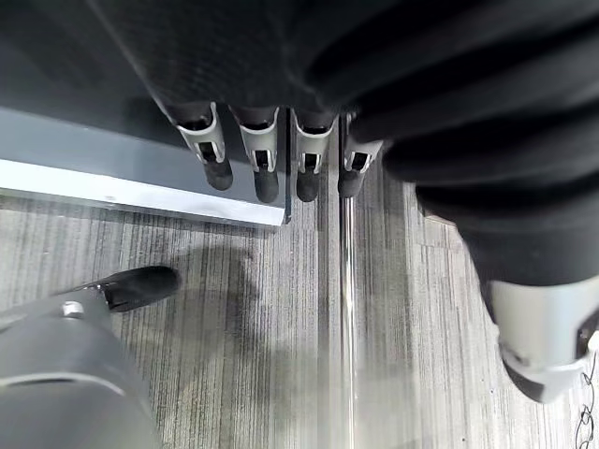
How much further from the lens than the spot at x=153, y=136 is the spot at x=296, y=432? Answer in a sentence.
It's 19.5 cm farther away.
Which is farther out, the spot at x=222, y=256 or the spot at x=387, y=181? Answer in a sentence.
The spot at x=387, y=181, it's more distant.
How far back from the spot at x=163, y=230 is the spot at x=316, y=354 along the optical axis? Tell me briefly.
By about 10.1 cm.
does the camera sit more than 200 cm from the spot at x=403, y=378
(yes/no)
no
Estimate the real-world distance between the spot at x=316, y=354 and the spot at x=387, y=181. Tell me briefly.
About 44.4 cm apart.
